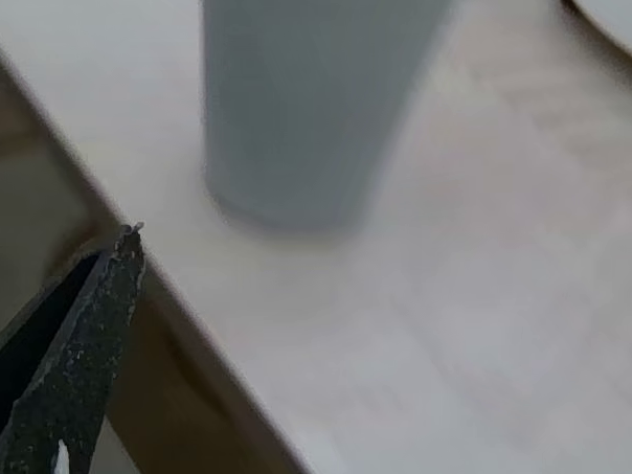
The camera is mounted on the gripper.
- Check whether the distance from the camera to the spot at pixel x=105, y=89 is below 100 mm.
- No
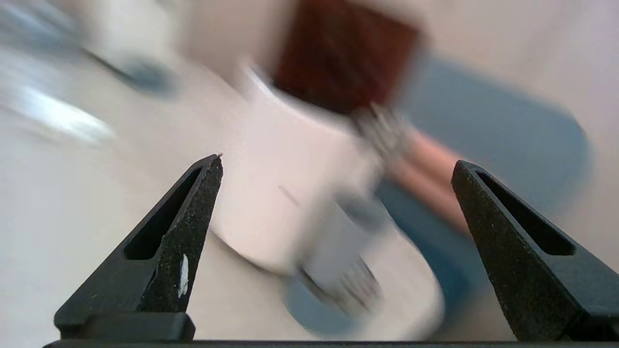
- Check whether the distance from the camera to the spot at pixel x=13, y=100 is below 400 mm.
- No
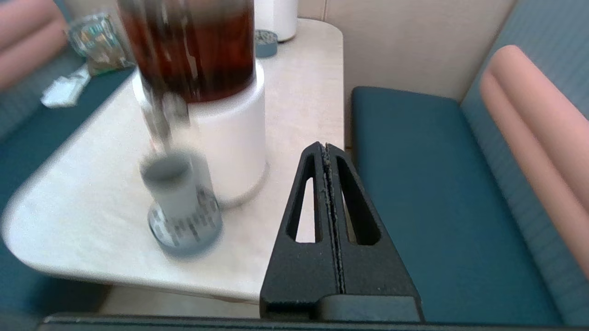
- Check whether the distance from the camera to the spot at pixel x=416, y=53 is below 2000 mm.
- Yes
